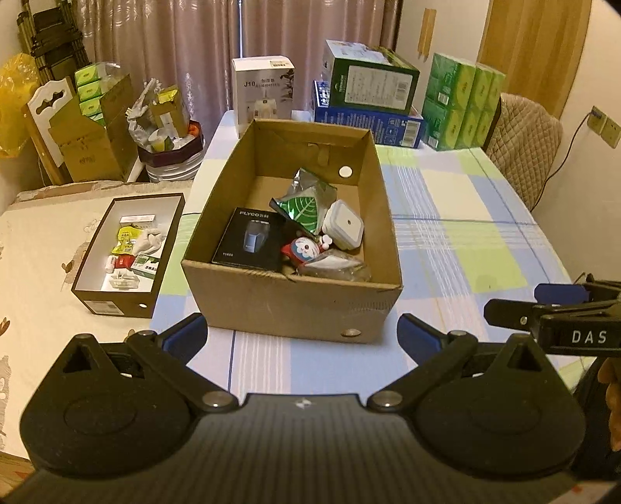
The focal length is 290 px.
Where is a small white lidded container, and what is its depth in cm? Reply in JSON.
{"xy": [344, 225], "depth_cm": 42.5}
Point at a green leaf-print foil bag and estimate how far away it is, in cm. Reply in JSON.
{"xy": [305, 204], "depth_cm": 42.0}
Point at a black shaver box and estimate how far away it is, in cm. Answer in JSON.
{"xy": [248, 239], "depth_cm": 38.0}
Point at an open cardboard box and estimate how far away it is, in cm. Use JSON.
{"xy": [287, 306], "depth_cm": 28.9}
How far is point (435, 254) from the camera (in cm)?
46.2
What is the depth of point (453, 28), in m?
0.706
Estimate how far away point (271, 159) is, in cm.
53.4
